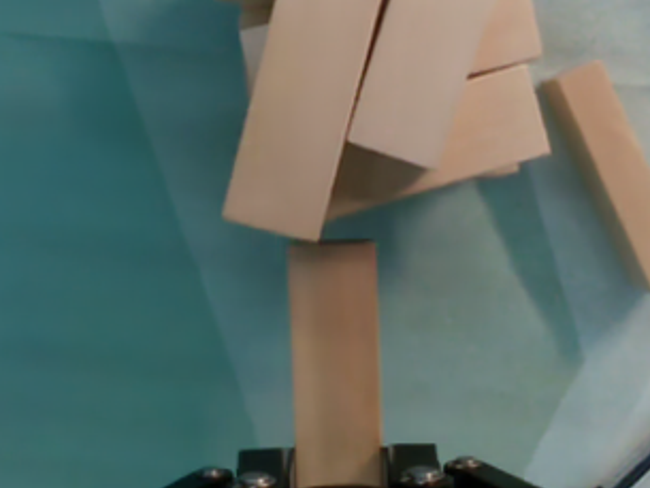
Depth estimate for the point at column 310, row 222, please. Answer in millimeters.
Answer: 240 mm.
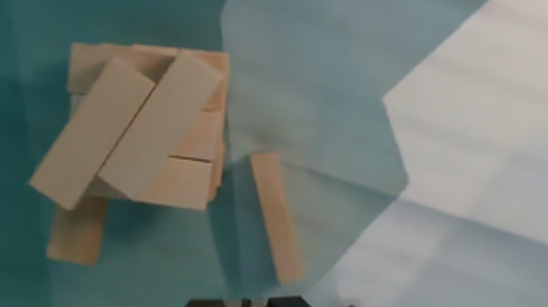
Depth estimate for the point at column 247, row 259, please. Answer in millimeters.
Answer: 466 mm.
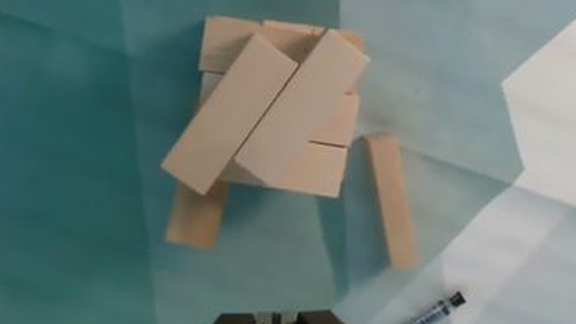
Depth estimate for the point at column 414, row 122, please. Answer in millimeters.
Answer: 437 mm.
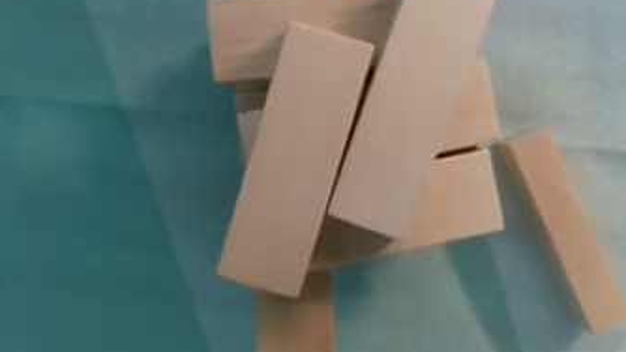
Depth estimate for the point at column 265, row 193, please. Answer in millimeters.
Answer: 239 mm.
